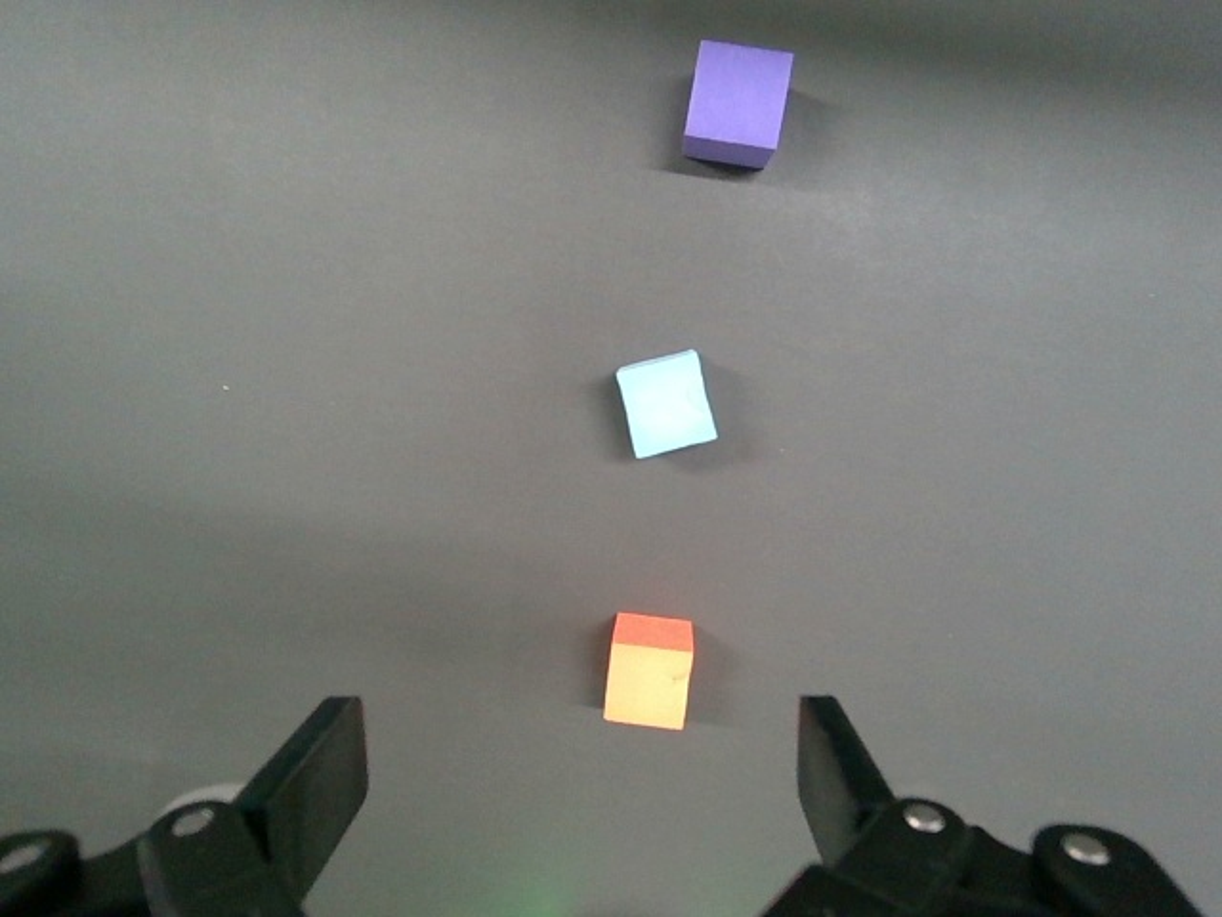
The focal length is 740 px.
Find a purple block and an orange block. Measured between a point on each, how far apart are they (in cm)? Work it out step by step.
Purple block: pixel (736, 102), depth ~ 47.8 cm
Orange block: pixel (650, 675), depth ~ 54.2 cm
Gap across the image ~ 39.4 cm
Depth gap = 54.2 - 47.8 = 6.4 cm
Total distance = sqrt(gap across the image**2 + depth gap**2) = sqrt(39.4**2 + 6.4**2) = 39.9 cm
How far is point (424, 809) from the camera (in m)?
0.641
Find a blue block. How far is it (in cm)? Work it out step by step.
Position in the image: (667, 405)
Edges: (655, 359), (678, 450)
Apparent size = sqrt((678 - 655)**2 + (450 - 359)**2) = 94 px
True size ~ 6.5 cm
Distance from the camera = focal length * true size / apparent size = 740 * 6.5 / 94 = 51.2 cm
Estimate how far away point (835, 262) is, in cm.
54.5
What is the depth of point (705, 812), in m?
0.623
